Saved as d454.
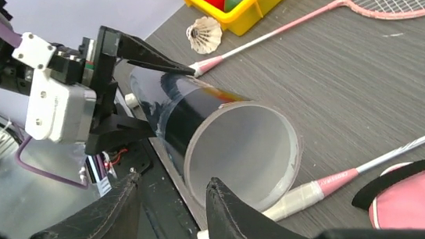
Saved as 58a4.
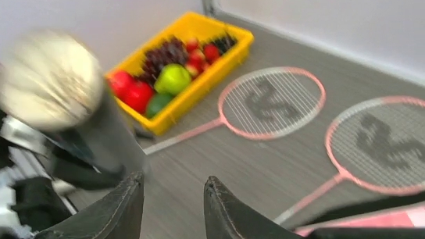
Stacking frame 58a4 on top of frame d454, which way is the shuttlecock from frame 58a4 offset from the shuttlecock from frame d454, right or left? left
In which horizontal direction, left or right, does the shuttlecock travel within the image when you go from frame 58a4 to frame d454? right
